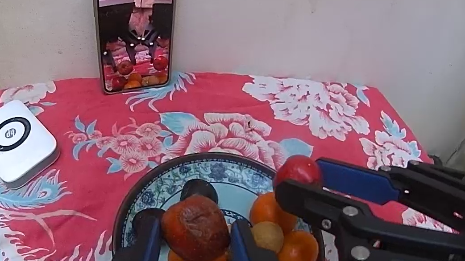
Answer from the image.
Say the depth of the white charger. Answer: approximately 20.0cm
As seen in the photo, which lies farther from the camera: the blue patterned plate or the wrinkled brown-red fruit at 195,232? Answer: the blue patterned plate
Would you mind estimating how wide the wrinkled brown-red fruit at 195,232 is? Answer: approximately 2.7cm
Where along the depth axis is the tan round fruit at 267,234, counting from the camera? Answer: approximately 15.6cm
